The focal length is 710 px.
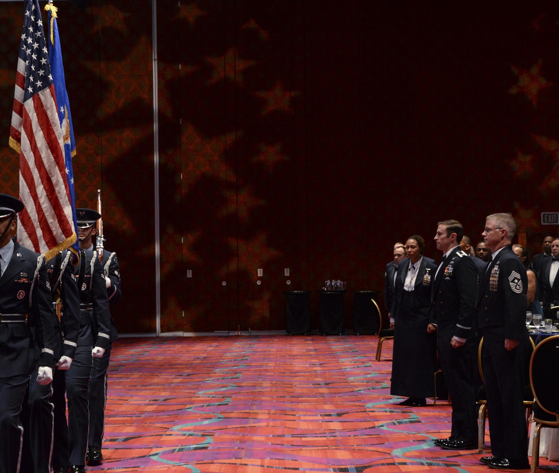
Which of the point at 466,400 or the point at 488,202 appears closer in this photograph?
the point at 466,400

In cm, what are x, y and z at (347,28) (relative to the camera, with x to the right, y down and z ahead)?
(141, -433, 1458)

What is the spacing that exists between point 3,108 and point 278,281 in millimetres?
6556

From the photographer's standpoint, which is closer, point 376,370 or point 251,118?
point 376,370

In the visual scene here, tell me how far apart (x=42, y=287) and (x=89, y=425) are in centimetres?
150

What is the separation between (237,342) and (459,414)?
26.4 feet

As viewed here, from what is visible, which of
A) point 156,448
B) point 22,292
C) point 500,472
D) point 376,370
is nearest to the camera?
point 22,292

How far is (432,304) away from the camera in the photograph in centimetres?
705

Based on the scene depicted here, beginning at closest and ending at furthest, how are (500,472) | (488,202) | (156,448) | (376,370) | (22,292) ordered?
(22,292) → (500,472) → (156,448) → (376,370) → (488,202)

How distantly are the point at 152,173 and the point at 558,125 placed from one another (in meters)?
8.32

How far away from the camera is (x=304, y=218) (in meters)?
14.5

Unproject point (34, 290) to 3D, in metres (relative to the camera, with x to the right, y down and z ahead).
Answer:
(-1.39, 0.30, 4.14)

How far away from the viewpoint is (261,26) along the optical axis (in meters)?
14.6

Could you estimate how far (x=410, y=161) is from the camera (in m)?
14.4

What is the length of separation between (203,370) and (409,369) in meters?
3.68

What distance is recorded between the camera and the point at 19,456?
4.01 metres

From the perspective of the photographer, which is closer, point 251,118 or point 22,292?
point 22,292

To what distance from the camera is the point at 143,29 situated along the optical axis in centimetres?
1460

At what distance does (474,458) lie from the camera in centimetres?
524

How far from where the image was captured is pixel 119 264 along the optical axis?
14960mm

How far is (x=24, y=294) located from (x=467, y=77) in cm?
1210

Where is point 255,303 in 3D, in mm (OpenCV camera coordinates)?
(-474, 1358, 14461)

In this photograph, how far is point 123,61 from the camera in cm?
1457
